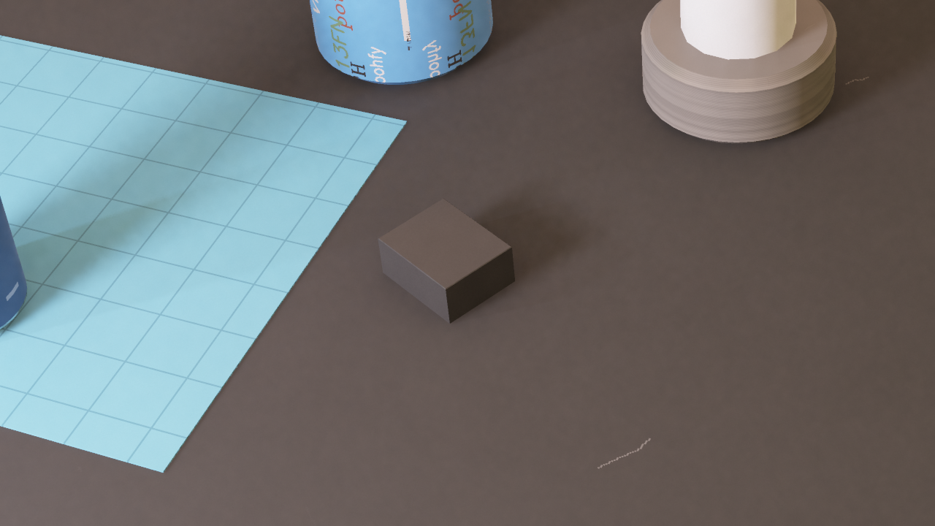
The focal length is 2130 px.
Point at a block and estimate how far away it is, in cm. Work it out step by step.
Pixel: (446, 260)
Edges: (401, 224), (493, 295)
Size in pixels = √((493 − 401)² + (295 − 224)²) = 116 px
Actual size ≈ 4.8 cm
Depth = focal length × actual size ÷ size in pixels = 2130 × 4.8 ÷ 116 = 88.1 cm
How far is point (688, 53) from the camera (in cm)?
91.1
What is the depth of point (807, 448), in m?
0.787
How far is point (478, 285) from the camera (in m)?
0.851
